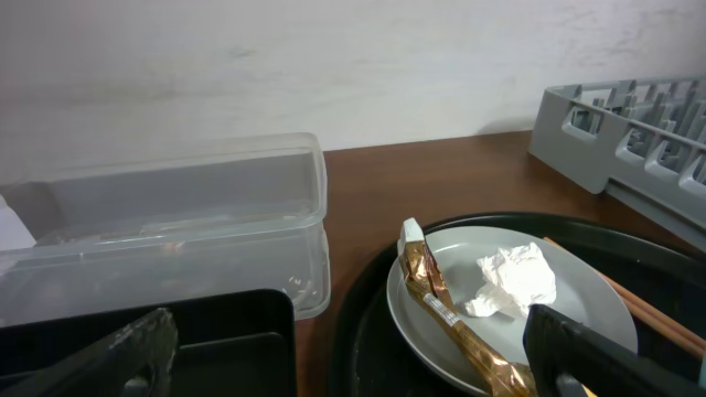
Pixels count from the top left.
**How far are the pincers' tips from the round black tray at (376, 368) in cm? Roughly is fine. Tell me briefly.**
20cm in a straight line.

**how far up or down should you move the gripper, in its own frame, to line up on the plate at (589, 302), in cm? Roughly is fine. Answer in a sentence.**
You'd move 14cm down.

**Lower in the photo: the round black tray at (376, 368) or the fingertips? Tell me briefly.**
The round black tray at (376, 368) is lower in the photo.

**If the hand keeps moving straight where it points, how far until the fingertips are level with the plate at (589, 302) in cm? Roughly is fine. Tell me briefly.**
16cm in the pointing direction.

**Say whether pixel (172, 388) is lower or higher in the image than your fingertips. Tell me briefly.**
Pixel (172, 388) is lower in the image.

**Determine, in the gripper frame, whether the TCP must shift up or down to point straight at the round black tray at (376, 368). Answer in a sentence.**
Shift down.

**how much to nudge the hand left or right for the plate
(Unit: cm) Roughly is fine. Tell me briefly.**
20cm right, roughly.

